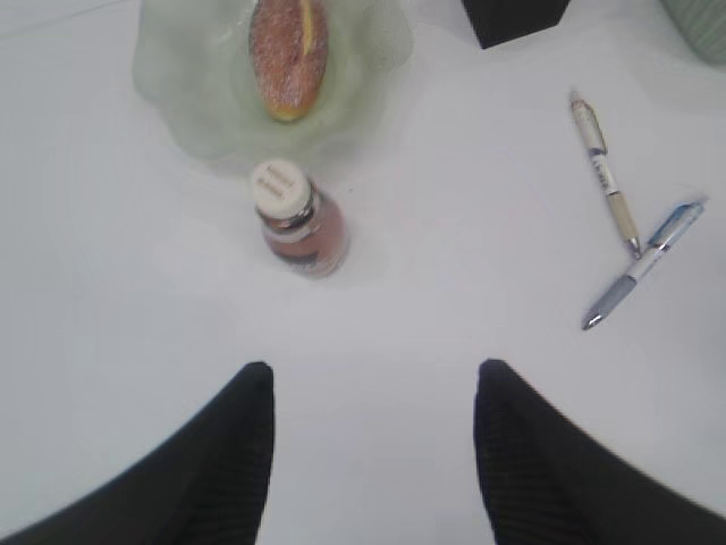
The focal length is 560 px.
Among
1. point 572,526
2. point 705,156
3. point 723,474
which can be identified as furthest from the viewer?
point 705,156

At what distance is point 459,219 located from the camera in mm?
460

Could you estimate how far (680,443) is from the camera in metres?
0.421

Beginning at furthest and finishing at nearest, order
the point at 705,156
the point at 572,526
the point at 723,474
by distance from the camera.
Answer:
the point at 705,156
the point at 723,474
the point at 572,526

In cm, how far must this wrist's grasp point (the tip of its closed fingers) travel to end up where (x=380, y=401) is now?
32.6

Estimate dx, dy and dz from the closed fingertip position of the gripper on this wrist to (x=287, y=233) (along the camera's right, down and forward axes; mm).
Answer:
(-49, -44, 221)

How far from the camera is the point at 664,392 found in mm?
428

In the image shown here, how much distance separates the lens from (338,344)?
445 mm

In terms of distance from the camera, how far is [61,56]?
502 mm

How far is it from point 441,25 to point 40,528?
1.637 ft

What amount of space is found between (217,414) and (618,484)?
0.061m

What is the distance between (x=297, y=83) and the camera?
0.438 metres

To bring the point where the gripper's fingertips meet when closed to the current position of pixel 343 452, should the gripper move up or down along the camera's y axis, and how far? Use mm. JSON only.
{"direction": "down", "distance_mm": 121}

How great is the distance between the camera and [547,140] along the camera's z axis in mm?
470

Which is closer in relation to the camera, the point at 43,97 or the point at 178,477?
the point at 178,477

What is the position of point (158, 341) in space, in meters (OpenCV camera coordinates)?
(-0.165, 0.070, 0.452)

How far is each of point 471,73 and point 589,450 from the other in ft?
1.460

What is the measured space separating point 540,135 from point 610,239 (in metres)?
0.103

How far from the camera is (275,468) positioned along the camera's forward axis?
1.412 ft

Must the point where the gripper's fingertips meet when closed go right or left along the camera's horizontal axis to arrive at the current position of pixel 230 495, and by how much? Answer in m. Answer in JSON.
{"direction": "left", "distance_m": 0.023}

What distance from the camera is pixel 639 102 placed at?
472mm

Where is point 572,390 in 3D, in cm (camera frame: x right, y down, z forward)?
(16.0, 10.5, 43.1)

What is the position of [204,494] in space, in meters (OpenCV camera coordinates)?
(-0.021, 0.032, 0.075)

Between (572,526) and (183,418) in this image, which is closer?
(572,526)

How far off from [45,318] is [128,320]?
0.068 m

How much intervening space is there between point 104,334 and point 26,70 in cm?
24.9

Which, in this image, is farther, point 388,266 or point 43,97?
point 43,97
